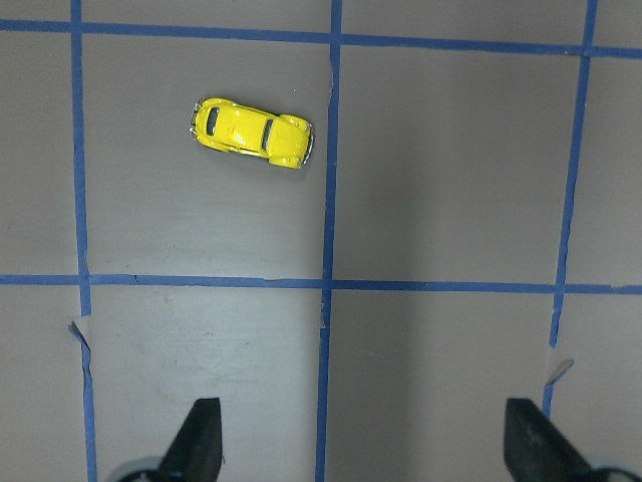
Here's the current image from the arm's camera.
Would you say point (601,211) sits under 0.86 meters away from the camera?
yes
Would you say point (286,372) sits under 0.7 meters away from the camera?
yes
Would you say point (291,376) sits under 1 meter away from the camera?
yes
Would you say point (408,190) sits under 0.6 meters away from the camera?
yes
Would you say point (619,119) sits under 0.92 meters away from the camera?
yes
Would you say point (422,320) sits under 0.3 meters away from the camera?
no
